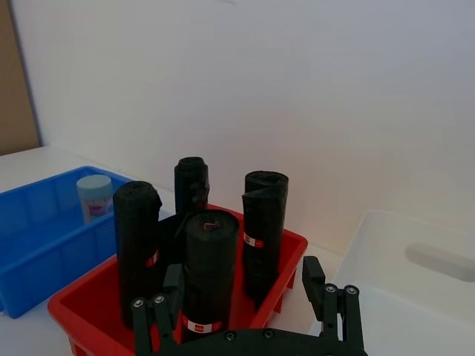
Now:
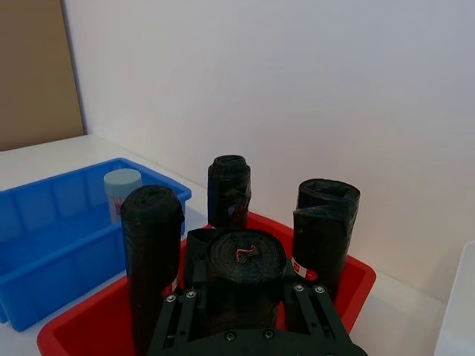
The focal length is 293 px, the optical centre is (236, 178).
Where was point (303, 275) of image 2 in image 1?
[253, 244]
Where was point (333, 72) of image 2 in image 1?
[269, 88]
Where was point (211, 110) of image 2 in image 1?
[169, 120]
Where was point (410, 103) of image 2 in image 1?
[325, 112]
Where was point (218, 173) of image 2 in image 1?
[183, 171]
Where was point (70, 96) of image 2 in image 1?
[24, 108]
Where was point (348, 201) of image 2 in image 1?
[280, 185]
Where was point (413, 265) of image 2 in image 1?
[339, 237]
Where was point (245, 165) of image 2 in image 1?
[203, 164]
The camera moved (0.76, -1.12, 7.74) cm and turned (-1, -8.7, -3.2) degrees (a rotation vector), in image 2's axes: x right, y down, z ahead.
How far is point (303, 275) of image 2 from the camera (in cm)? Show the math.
Match in image 1: (253, 244)
Lens distortion: small
Without the rotation = (253, 244) rotated by (1, 8.7, 3.2) degrees = (295, 242)
Shift in y = 242 - 275 = -33 px
Pixels from centre = 242 - 178 = 64 px
Depth = (focal length × move down - pixels from centre × move ahead) / shift = (293 × (-1.12) - 64 × 7.74) / (-33) = (-328.16 - 495.36) / (-33) = -823.52 / (-33) = 25.0 cm
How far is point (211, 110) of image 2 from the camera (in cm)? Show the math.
Match in image 1: (169, 120)
Lens distortion: small
Without the rotation = (169, 120) rotated by (1, 8.7, 3.2) degrees = (218, 114)
Shift in x = 218 - 211 = 7 px, too small to triangulate
Estimated depth ≈ 49.2 cm
